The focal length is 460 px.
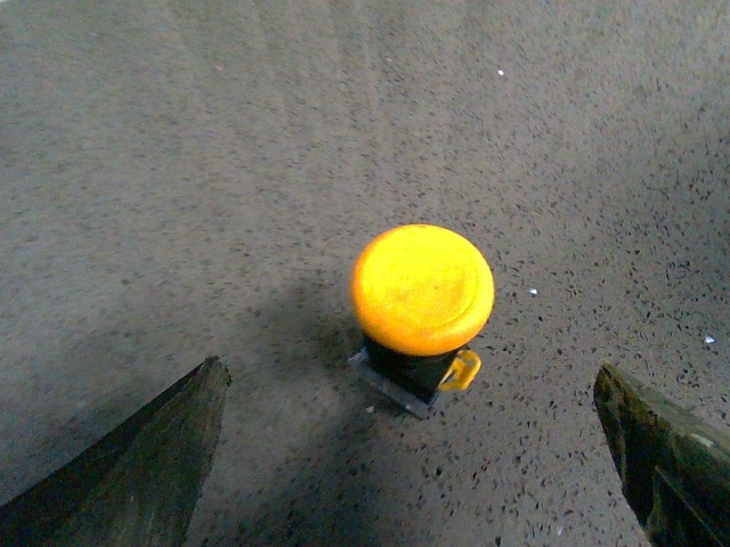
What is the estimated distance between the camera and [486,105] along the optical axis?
294 millimetres

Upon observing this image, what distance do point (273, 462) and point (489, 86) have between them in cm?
26.7

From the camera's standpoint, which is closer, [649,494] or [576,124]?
[649,494]

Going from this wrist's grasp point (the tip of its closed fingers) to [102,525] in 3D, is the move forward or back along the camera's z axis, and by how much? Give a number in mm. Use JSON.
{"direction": "back", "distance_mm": 39}

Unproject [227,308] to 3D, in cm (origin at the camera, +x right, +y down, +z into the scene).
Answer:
(-6.3, 1.3, 21.0)

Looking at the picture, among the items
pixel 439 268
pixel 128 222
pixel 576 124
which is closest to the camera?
pixel 439 268

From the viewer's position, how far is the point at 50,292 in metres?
0.219

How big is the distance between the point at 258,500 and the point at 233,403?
3.9cm

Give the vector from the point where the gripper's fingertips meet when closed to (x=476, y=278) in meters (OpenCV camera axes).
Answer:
(0.020, -0.022, 0.017)

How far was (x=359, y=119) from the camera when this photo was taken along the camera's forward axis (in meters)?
0.290

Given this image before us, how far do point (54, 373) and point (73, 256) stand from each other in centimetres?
6.6

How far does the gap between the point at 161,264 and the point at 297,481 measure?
12.7 cm

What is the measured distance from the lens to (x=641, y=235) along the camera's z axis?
0.230 meters

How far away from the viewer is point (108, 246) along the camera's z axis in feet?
0.770

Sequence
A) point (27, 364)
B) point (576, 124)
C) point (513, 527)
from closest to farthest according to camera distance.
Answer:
1. point (513, 527)
2. point (27, 364)
3. point (576, 124)

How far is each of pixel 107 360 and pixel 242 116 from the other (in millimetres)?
178

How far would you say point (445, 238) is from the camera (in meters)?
0.125

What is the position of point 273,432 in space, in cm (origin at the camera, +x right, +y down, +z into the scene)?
(-3.6, 5.9, 17.6)

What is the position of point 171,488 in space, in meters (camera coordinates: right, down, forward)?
(-0.034, 0.037, 0.080)

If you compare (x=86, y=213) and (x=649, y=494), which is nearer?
(x=649, y=494)

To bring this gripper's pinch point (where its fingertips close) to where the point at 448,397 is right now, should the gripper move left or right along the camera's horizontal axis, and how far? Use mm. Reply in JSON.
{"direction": "right", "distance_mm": 25}

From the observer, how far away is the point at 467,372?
7.01 inches

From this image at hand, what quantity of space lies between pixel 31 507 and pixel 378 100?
28.7cm

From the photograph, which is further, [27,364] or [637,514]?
[27,364]

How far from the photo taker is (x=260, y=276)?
0.721 feet

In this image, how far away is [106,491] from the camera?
63 millimetres

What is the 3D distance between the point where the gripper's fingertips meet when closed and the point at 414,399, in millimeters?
75
